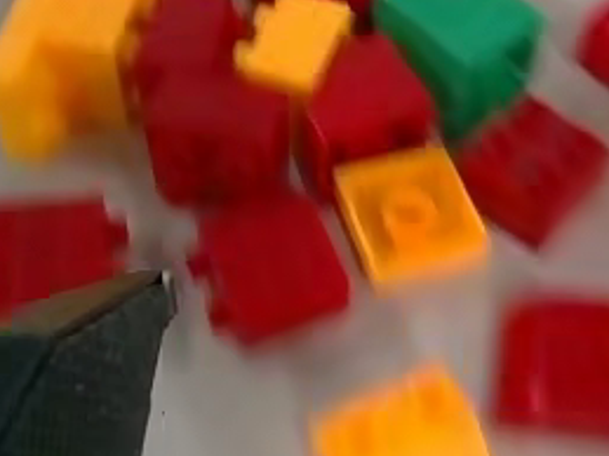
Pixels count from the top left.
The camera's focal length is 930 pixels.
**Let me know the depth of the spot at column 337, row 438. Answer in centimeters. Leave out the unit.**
17.7

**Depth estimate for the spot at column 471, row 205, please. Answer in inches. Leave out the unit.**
8.3

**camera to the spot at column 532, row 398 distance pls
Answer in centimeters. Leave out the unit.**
18.8

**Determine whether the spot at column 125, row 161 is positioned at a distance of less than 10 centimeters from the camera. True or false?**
false

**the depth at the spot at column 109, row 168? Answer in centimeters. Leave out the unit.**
24.0

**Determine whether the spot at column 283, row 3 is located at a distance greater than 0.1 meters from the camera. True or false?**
true

